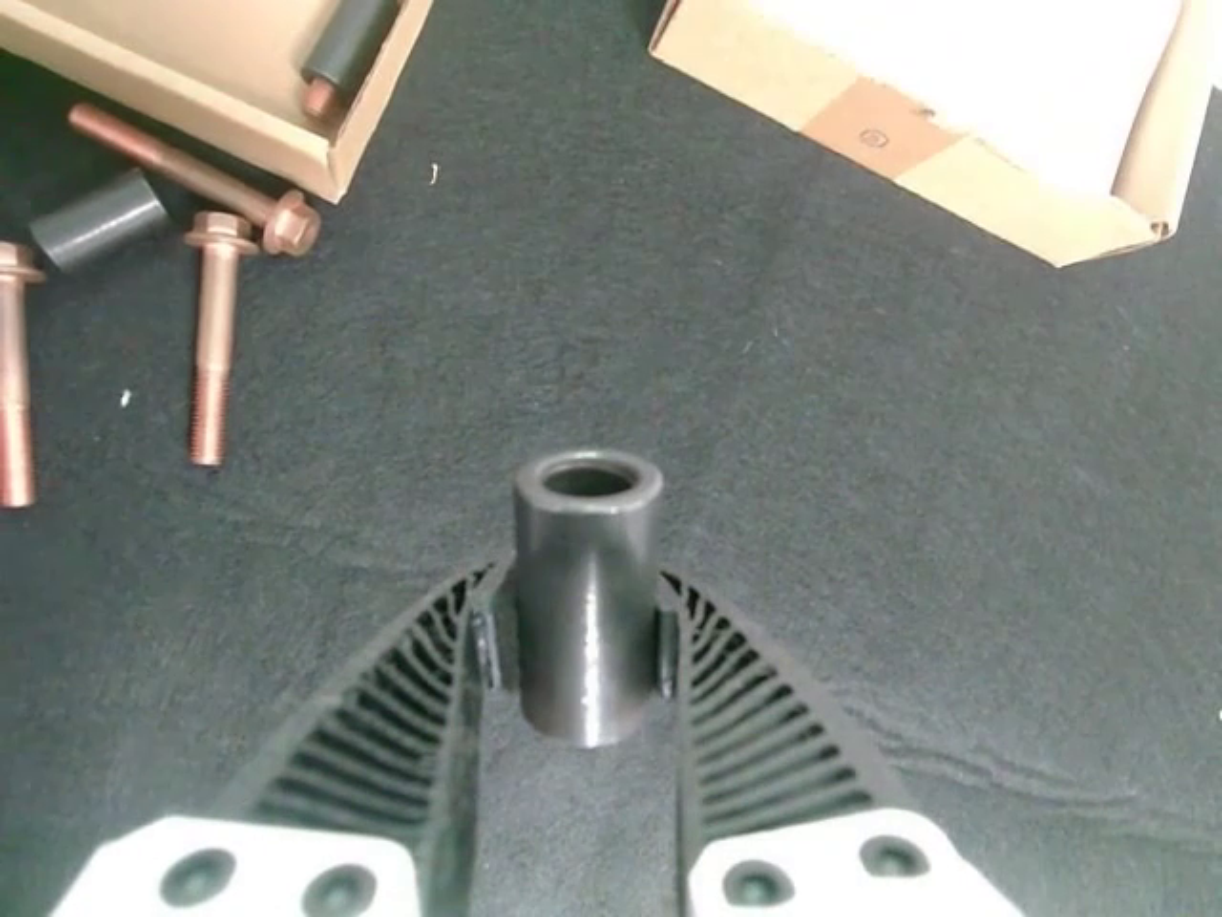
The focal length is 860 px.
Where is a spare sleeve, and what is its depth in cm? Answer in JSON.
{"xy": [100, 218], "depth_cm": 24.4}
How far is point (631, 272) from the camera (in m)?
0.299
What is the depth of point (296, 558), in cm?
26.9
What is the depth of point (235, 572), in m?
0.265
